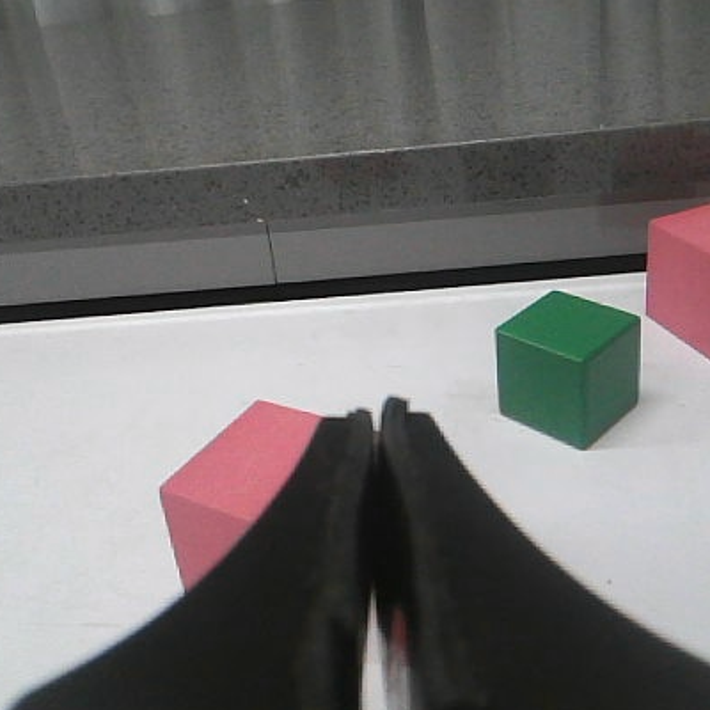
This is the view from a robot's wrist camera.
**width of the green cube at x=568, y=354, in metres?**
0.071

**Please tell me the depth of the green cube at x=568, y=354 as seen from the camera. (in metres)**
0.385

